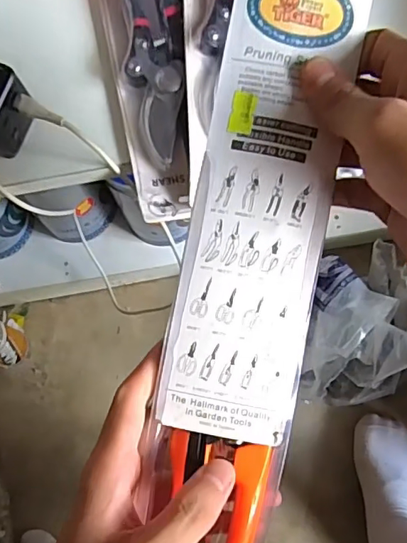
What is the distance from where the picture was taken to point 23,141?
0.458m

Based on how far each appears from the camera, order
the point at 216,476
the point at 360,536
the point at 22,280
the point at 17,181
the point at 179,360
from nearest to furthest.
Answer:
1. the point at 216,476
2. the point at 179,360
3. the point at 17,181
4. the point at 360,536
5. the point at 22,280

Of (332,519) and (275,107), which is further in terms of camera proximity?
(332,519)

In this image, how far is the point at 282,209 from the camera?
261mm

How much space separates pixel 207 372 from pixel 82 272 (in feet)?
1.712

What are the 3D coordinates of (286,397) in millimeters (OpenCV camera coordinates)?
(43, 65, 250)

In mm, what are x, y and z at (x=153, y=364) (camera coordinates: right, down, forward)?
(-26, 49, 257)

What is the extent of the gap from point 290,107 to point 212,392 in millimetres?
147

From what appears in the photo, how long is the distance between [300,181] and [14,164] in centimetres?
28.4

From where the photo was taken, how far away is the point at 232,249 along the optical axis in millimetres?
259

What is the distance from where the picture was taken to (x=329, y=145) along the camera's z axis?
0.268 meters

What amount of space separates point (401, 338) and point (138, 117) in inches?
14.80

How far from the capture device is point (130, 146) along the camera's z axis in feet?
1.444

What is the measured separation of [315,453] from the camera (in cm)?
67.6

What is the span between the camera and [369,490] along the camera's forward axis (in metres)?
0.614

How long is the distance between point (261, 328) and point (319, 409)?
0.486 metres

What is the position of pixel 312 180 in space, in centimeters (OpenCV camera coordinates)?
(5.5, -4.3, 26.4)

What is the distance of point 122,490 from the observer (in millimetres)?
222

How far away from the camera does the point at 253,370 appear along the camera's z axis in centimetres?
25.1

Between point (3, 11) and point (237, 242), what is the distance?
0.389 metres

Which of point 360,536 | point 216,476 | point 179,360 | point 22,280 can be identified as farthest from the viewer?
point 22,280

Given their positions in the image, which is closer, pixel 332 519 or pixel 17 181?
pixel 17 181

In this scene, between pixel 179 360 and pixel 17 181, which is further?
pixel 17 181
